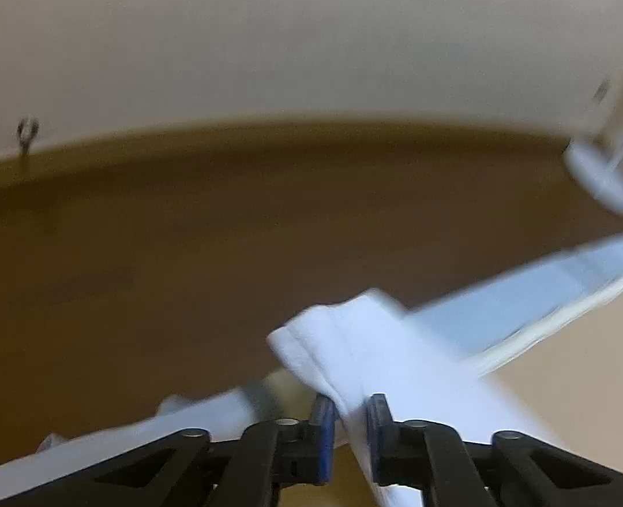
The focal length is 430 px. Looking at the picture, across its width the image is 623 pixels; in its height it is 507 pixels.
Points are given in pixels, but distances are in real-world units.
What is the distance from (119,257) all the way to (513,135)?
4.963ft

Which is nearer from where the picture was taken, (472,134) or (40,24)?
(40,24)

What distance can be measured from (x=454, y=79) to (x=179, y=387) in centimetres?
123.5

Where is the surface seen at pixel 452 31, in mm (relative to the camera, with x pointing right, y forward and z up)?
(412, 1151, 698)

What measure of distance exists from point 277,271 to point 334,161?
0.447 meters

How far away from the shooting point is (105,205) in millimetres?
1010

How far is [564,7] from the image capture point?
1.119m

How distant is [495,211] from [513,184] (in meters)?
0.218

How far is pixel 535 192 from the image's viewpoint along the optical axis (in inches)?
54.70

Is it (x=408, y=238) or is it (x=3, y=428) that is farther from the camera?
(x=408, y=238)

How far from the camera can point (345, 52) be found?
112.7 cm

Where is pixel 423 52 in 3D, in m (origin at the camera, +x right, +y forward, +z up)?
(0.328, 1.195, 0.628)

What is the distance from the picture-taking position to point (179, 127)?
1.153 m

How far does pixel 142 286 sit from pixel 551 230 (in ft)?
4.016

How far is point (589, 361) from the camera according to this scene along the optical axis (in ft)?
0.707

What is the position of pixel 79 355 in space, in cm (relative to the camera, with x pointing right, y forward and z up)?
(-47.1, 75.6, -18.9)

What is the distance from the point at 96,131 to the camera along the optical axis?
3.457 feet

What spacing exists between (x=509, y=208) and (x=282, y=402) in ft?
4.345

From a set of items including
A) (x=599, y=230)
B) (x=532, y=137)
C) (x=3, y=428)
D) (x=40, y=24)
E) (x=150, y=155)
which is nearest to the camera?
(x=3, y=428)

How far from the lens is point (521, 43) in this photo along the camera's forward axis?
1230 mm

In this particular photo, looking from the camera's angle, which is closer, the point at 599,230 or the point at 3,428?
the point at 3,428

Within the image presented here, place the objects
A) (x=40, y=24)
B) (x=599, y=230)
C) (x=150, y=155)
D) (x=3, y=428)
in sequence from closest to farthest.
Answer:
(x=3, y=428)
(x=40, y=24)
(x=150, y=155)
(x=599, y=230)

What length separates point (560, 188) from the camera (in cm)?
145.8
